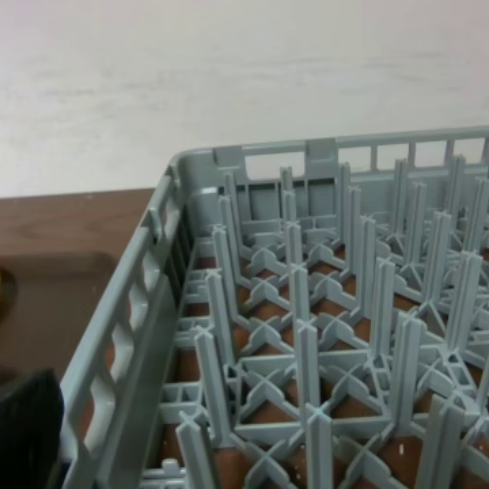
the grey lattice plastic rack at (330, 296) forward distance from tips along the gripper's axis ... 9.9 in
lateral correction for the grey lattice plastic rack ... right
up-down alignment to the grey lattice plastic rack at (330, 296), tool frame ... down by 5.0 in
